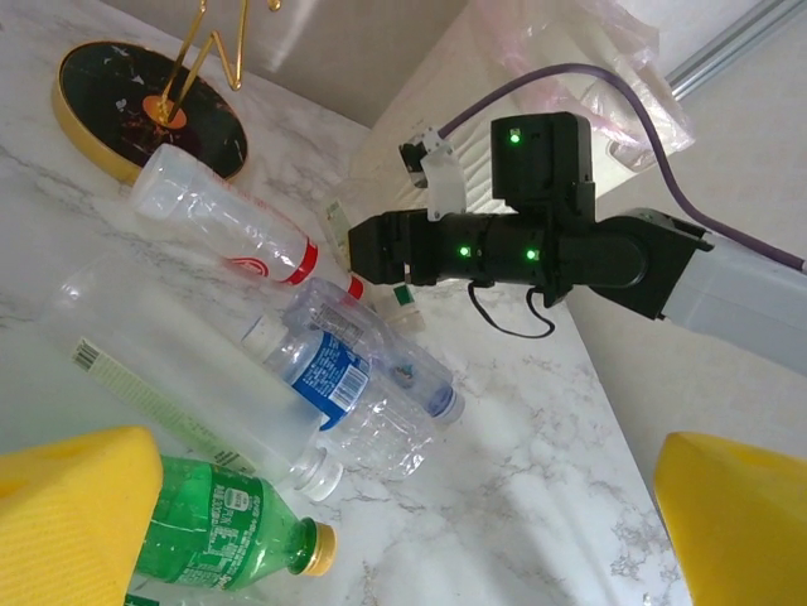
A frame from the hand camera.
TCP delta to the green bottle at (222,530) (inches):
left: 3.7, down: 6.0, forward: 3.6
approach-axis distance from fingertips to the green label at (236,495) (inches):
4.3
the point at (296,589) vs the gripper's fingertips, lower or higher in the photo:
lower
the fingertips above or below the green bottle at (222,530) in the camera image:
above
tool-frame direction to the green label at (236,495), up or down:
down
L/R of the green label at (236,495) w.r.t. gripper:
left
